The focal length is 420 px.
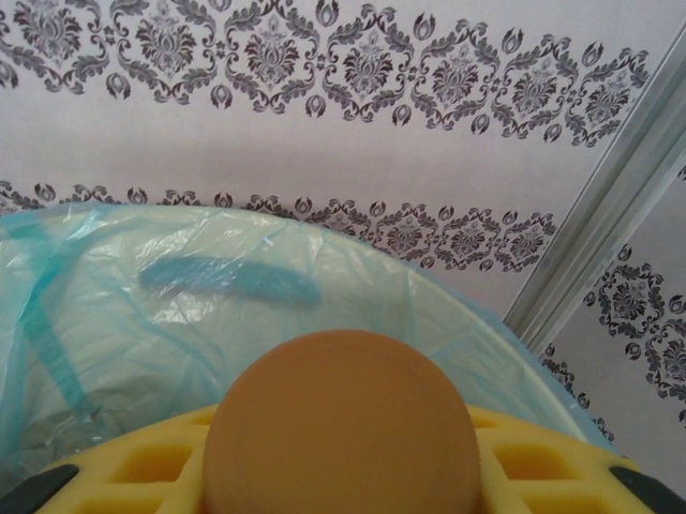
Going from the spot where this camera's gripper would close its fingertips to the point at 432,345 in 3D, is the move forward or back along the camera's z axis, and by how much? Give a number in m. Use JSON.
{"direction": "forward", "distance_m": 0.080}

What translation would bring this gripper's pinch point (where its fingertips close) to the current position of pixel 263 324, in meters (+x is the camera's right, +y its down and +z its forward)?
(-0.042, -0.002, 0.126)

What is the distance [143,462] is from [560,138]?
343 millimetres

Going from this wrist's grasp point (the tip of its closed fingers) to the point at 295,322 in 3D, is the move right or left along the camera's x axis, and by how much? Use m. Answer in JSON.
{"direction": "left", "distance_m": 0.025}

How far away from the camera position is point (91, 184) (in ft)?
0.95

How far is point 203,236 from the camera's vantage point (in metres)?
0.19

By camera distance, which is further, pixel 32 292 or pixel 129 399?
pixel 129 399

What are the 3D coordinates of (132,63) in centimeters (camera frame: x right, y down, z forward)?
(-12.3, -11.6, 24.4)

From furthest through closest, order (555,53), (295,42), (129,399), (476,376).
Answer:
(555,53)
(295,42)
(129,399)
(476,376)

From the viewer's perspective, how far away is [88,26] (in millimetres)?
229

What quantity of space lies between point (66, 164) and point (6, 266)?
0.479ft

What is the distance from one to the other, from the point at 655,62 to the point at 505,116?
0.11 meters

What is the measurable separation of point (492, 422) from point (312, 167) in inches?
9.96

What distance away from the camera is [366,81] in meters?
0.27

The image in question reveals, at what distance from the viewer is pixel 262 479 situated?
5.8 centimetres

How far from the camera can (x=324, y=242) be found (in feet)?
0.62

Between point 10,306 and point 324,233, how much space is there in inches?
5.12

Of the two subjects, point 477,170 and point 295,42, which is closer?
point 295,42

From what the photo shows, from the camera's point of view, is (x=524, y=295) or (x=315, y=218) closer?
(x=315, y=218)

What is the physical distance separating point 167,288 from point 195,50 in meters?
0.14

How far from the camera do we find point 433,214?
13.82 inches

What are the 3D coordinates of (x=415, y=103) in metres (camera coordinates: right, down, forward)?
(0.049, -0.107, 0.285)

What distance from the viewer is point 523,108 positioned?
0.979 ft

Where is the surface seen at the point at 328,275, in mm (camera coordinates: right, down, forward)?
(-7, 7, 195)

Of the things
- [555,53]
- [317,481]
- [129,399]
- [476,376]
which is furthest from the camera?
[555,53]

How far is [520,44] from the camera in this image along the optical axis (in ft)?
0.88

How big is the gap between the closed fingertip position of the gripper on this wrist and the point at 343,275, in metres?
0.10
